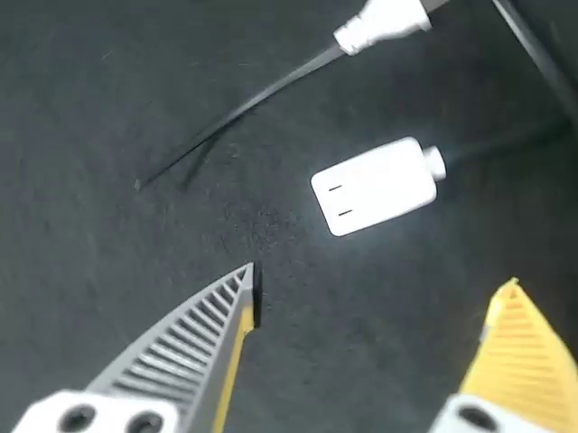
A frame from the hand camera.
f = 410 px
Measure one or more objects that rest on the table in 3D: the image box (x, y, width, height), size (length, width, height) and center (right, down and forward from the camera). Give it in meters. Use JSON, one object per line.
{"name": "white plug", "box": [311, 137, 135, 99], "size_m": [0.054, 0.030, 0.023], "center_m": [0.042, -0.014, 0.186]}

